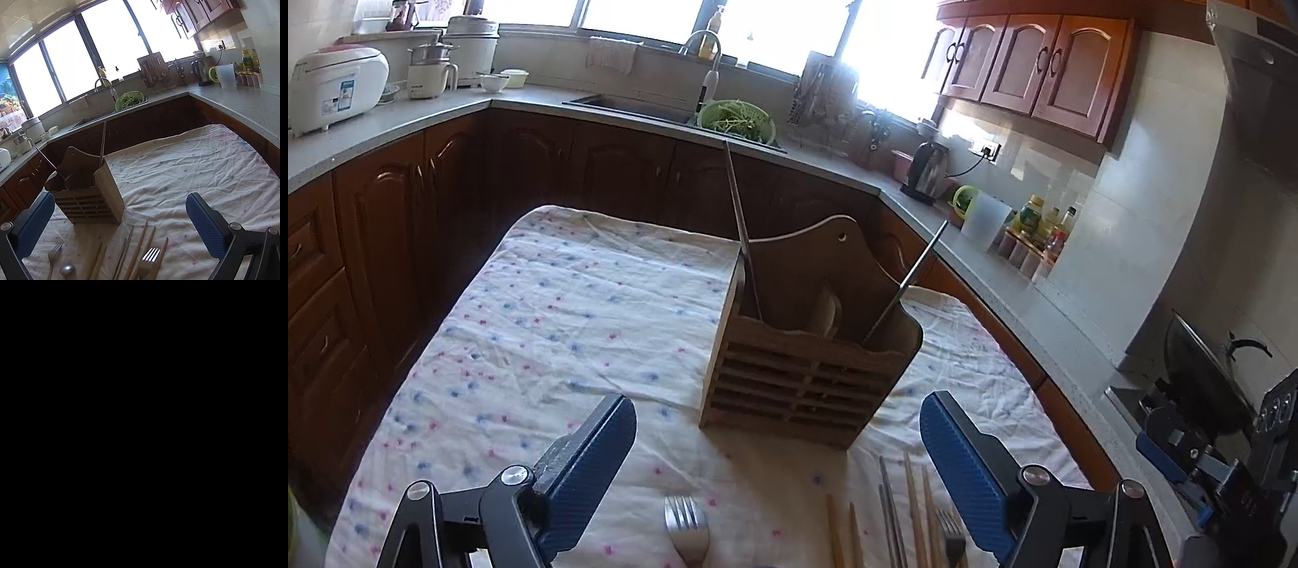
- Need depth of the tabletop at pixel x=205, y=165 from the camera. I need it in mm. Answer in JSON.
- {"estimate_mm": 402}
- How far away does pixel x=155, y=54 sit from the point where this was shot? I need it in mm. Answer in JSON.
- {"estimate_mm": 1498}
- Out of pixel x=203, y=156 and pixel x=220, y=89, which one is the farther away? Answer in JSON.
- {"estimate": "pixel x=220, y=89"}
